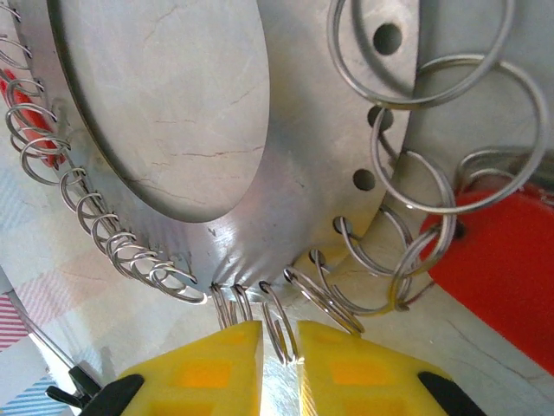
- Which lies at a shorter distance from the camera: the spot at <255, 211> or the spot at <510, 131>?
- The spot at <510, 131>.
